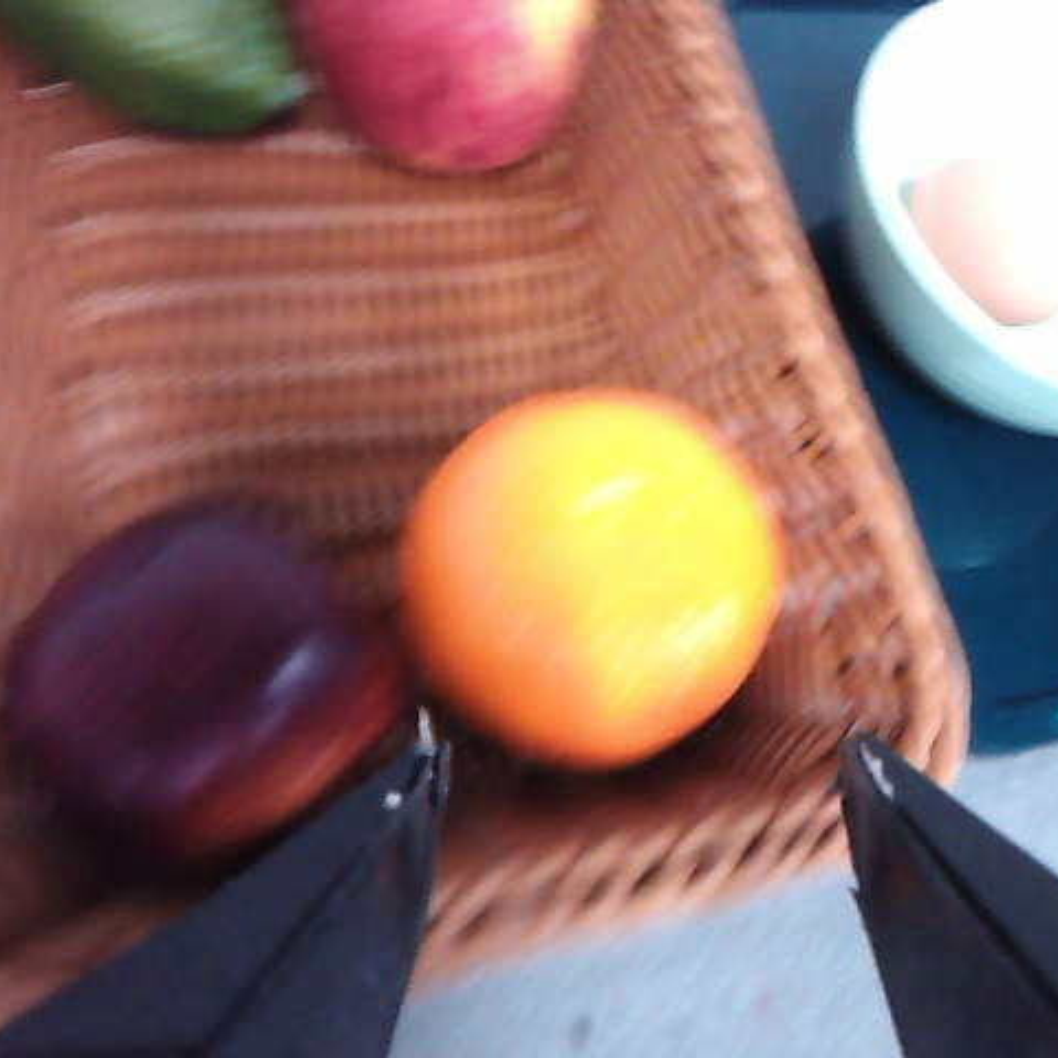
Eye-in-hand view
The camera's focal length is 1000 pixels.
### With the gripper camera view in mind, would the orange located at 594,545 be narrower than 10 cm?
Yes

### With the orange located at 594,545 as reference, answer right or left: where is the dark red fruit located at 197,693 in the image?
Left

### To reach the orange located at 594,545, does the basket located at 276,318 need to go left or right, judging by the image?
Right

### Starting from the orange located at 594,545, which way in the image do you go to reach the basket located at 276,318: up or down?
Up

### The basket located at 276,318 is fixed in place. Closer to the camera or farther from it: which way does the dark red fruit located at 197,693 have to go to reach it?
Farther

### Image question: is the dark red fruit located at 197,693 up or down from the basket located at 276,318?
Down

